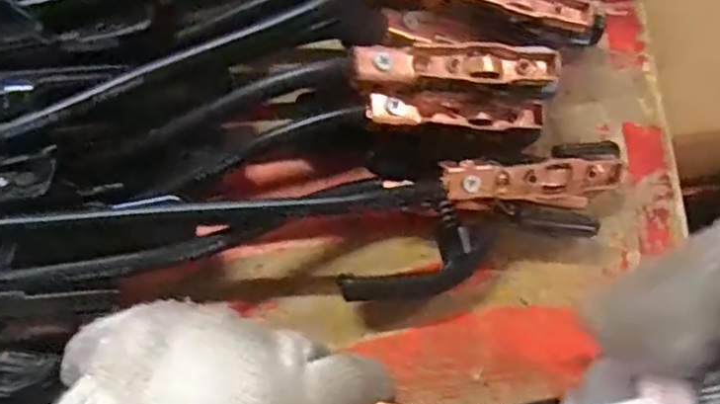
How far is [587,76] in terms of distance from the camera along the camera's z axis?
353mm

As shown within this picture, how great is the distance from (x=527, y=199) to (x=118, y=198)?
0.184 metres

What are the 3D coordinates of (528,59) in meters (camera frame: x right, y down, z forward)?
(0.076, -0.063, 0.303)

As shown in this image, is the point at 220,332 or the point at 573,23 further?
the point at 573,23

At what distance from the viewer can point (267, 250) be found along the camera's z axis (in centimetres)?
32.0

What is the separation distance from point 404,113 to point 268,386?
14.1 centimetres

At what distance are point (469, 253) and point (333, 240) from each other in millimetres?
66

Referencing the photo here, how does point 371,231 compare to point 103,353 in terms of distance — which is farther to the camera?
point 371,231

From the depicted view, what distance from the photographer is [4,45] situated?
11.17 inches

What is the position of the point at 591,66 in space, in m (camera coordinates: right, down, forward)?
(0.122, -0.070, 0.354)

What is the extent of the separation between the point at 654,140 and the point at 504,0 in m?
0.106

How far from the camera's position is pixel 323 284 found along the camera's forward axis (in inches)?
12.21

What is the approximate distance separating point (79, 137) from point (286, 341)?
0.141 m

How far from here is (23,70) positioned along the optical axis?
0.283 metres

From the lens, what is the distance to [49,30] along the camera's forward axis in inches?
11.22

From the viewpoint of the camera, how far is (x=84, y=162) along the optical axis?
293 millimetres

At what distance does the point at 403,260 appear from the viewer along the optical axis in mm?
314

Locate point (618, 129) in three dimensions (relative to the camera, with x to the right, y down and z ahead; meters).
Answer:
(0.133, -0.036, 0.342)

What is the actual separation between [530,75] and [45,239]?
0.231 meters

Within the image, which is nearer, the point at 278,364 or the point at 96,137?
the point at 278,364

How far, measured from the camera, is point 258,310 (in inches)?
12.13
